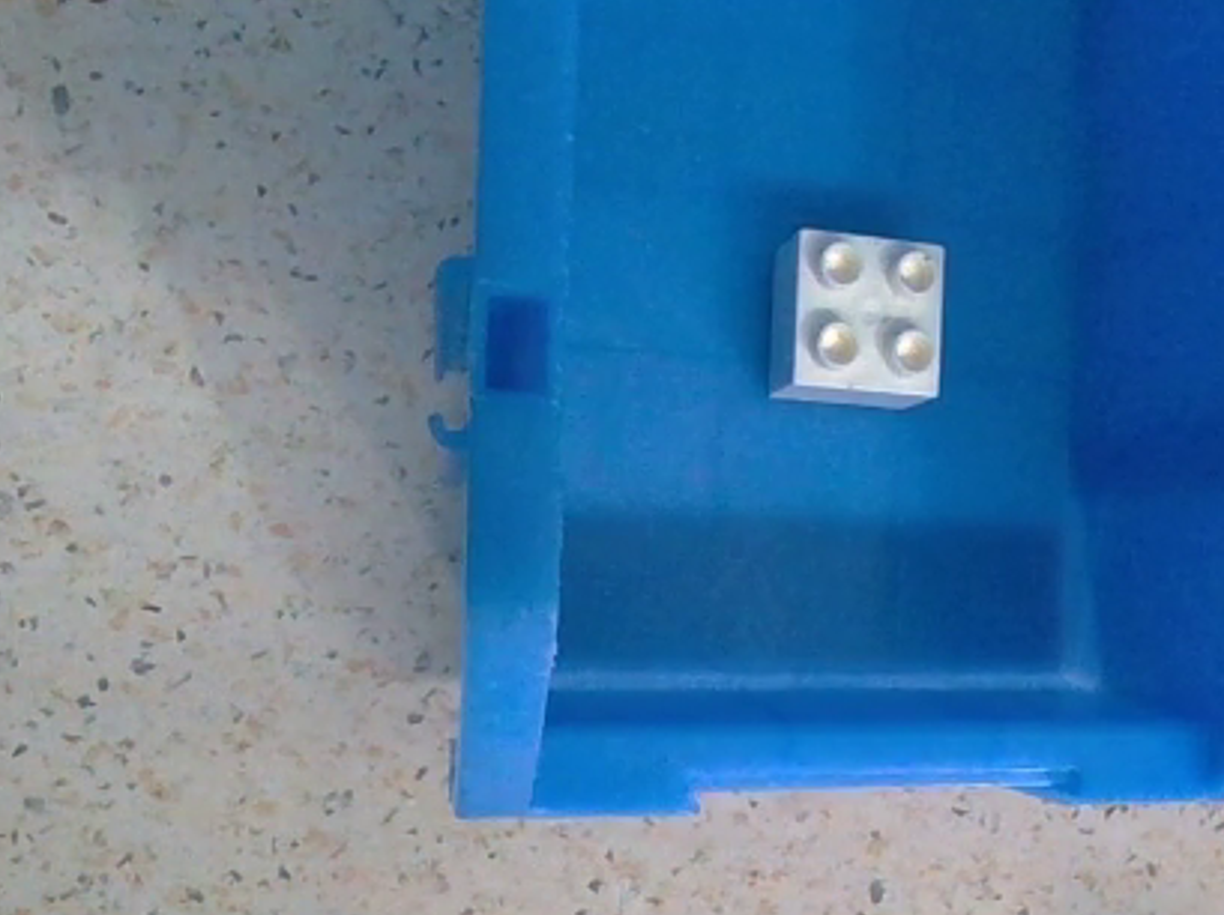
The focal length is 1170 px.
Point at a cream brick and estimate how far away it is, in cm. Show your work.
Position in the image: (860, 318)
Opposite edges: (855, 400), (862, 236)
Size in the image = √((862 − 855)² + (400 − 236)²) = 164 px
Physical size ≈ 3.3 cm
Distance = focal length × physical size / size in the image = 1170 × 3.3 / 164 = 23.5 cm
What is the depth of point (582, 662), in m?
0.246
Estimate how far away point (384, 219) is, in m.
0.237
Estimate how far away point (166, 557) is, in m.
0.228
